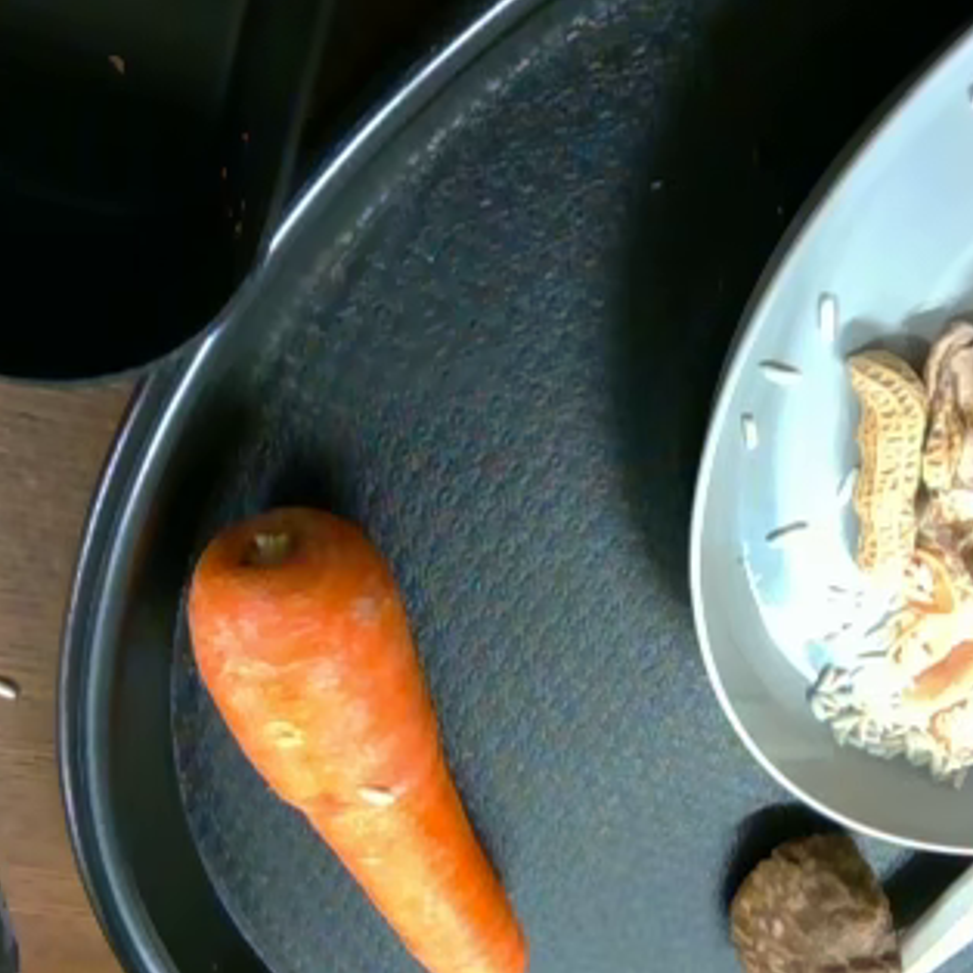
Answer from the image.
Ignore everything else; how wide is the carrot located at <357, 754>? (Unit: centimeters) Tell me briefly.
To grasp the carrot located at <357, 754>, the gripper must open about 2.8 cm.

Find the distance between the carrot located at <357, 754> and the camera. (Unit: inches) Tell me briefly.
Looking through the camera, the carrot located at <357, 754> is about 6.2 in away.

